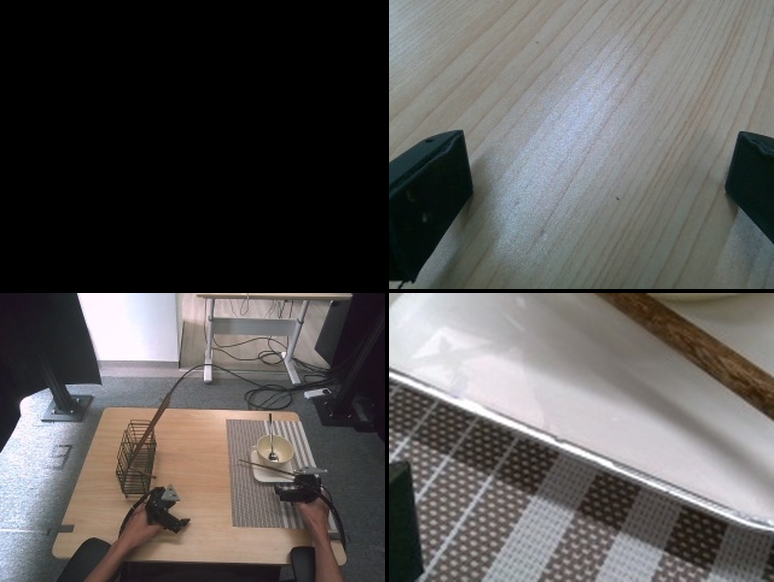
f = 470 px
### which one closer to camera, the white square plate seen at 471,354 or the dark wooden chopstick seen at 686,343?
a. the dark wooden chopstick
b. the white square plate
a

### How far away from the viewer does the point at 691,537 sit?
a. 18.6 cm
b. 10.9 cm
c. 31.8 cm
d. 54.3 cm
b

### From this vantage point, how far off is the point at 555,352?
a. 13.7 cm
b. 7.6 cm
c. 4.2 cm
d. 2.3 cm
a

### How far off is the point at 566,374 from whoever took this picture?
a. 4.0 cm
b. 7.2 cm
c. 24.3 cm
d. 13.3 cm
d

